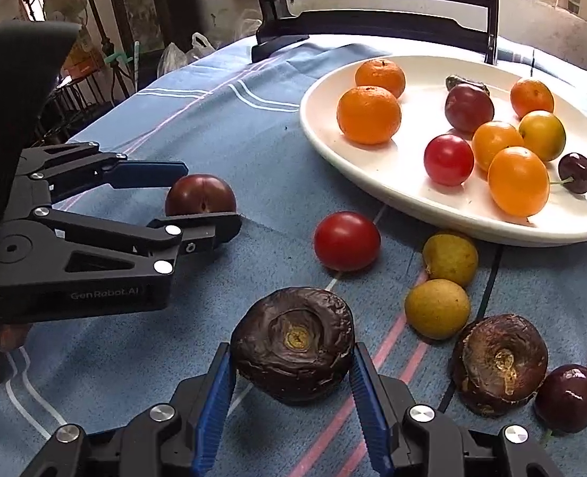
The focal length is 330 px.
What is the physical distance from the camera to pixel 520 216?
147 millimetres

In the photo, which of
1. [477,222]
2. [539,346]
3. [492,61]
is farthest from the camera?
[492,61]

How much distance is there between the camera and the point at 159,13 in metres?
1.201

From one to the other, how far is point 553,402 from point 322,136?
19.8 centimetres

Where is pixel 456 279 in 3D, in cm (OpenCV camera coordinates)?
(7.1, 1.7, 13.0)

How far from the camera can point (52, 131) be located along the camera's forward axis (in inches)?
102.94

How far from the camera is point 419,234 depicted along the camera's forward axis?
169mm

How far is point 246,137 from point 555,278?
0.248 metres

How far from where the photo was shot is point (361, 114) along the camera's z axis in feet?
0.665

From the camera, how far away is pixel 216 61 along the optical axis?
1.534ft

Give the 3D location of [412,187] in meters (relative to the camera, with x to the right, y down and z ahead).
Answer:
(0.070, -0.031, 0.185)

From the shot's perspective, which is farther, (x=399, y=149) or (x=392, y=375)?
(x=399, y=149)

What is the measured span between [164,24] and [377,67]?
149.7cm

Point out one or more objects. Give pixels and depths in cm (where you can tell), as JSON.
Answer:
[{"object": "dark plum", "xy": [567, 398]}, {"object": "dark wrinkled chestnut-like fruit", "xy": [292, 342], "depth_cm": 11.1}, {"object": "red tomato", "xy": [345, 241], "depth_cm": 14.5}]

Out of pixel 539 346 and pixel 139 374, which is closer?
pixel 539 346

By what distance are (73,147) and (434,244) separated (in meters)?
0.215

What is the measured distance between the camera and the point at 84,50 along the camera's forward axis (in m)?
1.779

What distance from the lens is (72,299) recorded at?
9.2cm
